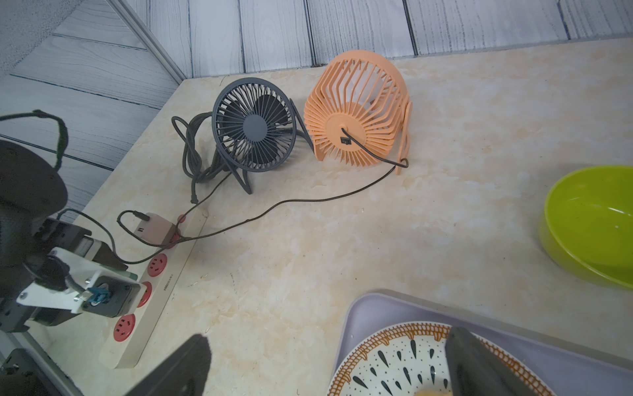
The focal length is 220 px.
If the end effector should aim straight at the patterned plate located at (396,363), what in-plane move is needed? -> 76 mm right / 133 mm down
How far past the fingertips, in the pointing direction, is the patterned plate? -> 71 mm
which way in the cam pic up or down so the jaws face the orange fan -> up
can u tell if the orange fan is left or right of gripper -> right
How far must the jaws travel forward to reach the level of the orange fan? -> 252 mm
